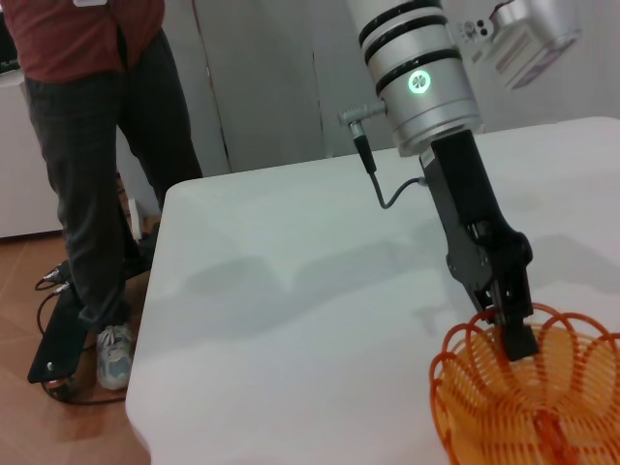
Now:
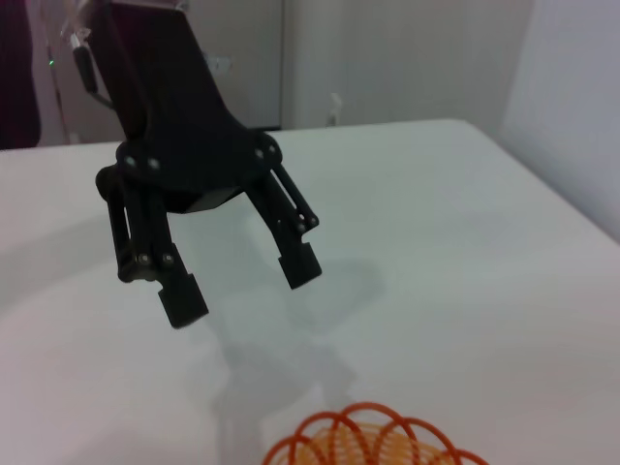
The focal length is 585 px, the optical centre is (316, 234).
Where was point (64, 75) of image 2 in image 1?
[231, 127]
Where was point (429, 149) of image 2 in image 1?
[576, 144]
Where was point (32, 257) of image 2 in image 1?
[246, 245]
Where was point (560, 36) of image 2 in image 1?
out of view
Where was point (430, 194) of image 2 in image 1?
[580, 181]
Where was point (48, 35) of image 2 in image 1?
[218, 94]
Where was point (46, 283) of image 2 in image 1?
[259, 262]
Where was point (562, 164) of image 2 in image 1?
out of view
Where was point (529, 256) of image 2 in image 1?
out of view
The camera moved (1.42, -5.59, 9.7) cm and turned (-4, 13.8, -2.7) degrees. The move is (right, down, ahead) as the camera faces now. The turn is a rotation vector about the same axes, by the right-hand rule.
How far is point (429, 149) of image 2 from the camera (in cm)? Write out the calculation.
In image 1: (576, 144)
Lens distortion: small
Corrected for the turn = (576, 144) rotated by (4, -13.8, 2.7) degrees = (427, 118)
Disparity in y = 118 - 149 = -31 px
Pixels from centre = 118 - 234 = -116 px
Depth = (focal length · move down - pixels from centre · move ahead) / disparity = (585 · (-5.59) - (-116) · 9.7) / (-31) = (-3270.15 - (-1125.2)) / (-31) = -2144.95 / (-31) = 69.2 cm
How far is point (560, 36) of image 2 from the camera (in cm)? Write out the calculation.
In image 1: out of view, so can't triangulate
Estimated depth ≈ 63.7 cm
